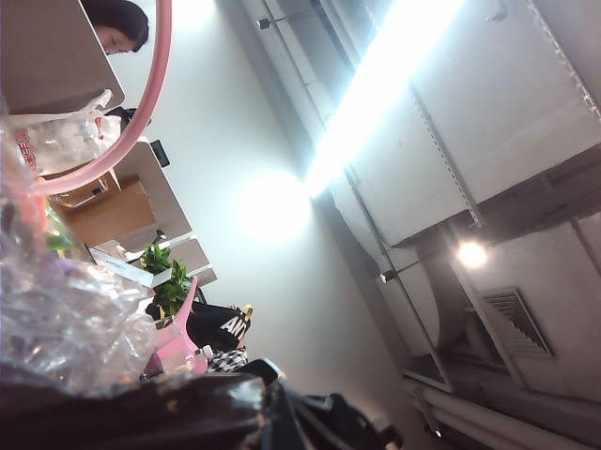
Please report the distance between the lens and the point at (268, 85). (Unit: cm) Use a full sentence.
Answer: The point at (268, 85) lies at roughly 541.5 cm from the camera.
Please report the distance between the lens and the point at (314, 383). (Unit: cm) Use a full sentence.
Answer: The point at (314, 383) lies at roughly 478.1 cm from the camera.
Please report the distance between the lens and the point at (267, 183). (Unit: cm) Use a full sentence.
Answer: The point at (267, 183) lies at roughly 512.3 cm from the camera.
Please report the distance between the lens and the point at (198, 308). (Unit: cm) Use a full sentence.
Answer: The point at (198, 308) lies at roughly 199.8 cm from the camera.
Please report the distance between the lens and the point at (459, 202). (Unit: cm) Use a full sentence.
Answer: The point at (459, 202) lies at roughly 296.1 cm from the camera.
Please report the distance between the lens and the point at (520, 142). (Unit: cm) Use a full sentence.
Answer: The point at (520, 142) lies at roughly 225.0 cm from the camera.
